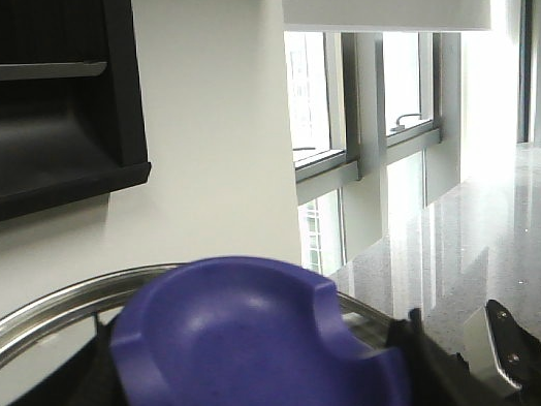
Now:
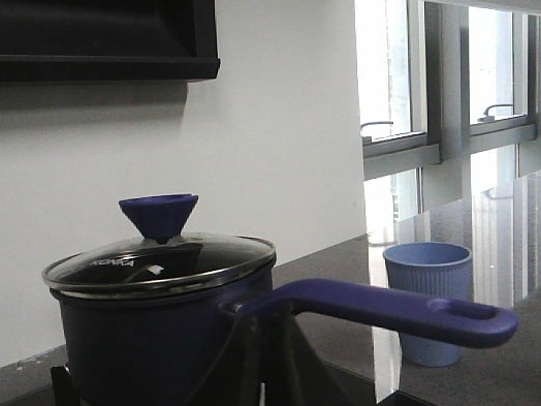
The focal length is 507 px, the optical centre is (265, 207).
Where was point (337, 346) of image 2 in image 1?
out of view
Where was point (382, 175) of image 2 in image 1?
[307, 200]
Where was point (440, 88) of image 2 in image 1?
[357, 106]
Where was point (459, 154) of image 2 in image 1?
[377, 168]
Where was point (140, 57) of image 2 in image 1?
[54, 180]
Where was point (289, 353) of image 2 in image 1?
on the gripper
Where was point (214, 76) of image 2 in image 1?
[144, 181]
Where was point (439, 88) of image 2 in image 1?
[356, 106]
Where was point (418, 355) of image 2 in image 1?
out of view
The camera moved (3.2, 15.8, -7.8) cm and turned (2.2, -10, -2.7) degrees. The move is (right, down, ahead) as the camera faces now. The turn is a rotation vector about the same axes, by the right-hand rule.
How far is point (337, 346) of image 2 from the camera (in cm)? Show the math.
In image 1: out of view, so can't triangulate
Estimated depth ≈ 55.7 cm
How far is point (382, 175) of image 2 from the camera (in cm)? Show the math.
In image 1: (307, 200)
Lens distortion: small
Corrected for the turn = (307, 200) rotated by (-2.2, 10, 2.7) degrees = (398, 224)
Shift in y = 224 - 175 = 49 px
Pixels from centre = 224 - 207 = 17 px
Depth = (focal length · move down - pixels from centre · move ahead) / shift = (507 · 15.8 - 17 · (-7.8)) / 49 = (8010.6 - (-132.6)) / 49 = 8143.2 / 49 = 166.2 cm
